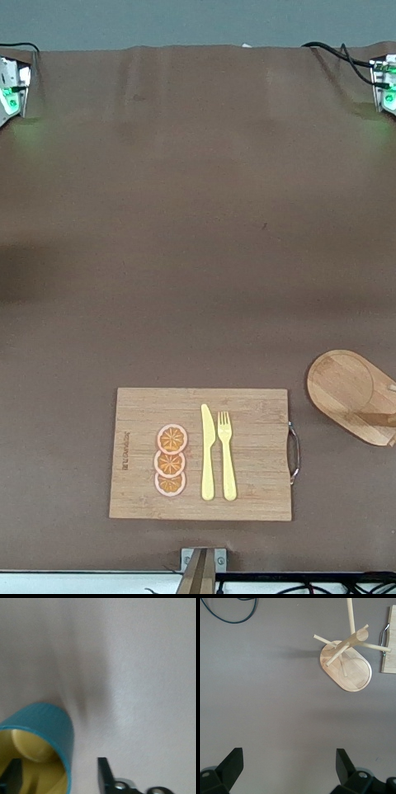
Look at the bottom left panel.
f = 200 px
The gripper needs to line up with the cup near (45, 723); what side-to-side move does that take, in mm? Left by 10 mm.
